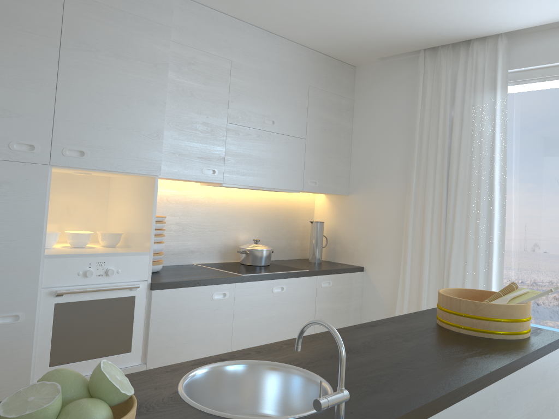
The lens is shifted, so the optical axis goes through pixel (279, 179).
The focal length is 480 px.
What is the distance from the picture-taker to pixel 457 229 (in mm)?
3421

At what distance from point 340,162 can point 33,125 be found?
2565mm

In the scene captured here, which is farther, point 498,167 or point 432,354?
point 498,167

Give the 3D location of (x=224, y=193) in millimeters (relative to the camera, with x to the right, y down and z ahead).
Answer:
(-433, 117, 3778)

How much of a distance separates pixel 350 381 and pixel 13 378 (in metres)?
1.68

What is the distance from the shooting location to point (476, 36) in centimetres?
342

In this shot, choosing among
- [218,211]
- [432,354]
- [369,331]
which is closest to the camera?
[432,354]

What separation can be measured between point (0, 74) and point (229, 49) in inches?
60.1

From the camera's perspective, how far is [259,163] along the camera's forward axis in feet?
11.5

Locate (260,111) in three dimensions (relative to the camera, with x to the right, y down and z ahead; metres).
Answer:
(-0.14, -0.50, 3.52)

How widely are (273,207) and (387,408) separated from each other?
3.01 metres

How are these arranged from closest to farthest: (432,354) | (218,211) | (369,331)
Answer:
(432,354) → (369,331) → (218,211)

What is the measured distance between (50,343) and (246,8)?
7.46 feet

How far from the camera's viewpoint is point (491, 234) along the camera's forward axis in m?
3.28

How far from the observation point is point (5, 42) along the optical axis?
216cm

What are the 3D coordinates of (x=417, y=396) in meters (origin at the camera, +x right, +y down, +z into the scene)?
(0.36, 0.57, 1.27)

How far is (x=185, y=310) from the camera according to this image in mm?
2840

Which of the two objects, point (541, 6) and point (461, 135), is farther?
point (461, 135)

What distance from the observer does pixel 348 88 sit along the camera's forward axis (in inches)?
167

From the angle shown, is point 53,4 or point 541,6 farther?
point 541,6

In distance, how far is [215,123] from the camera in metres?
3.23

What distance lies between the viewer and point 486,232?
334cm

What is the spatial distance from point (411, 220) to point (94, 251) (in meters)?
2.32
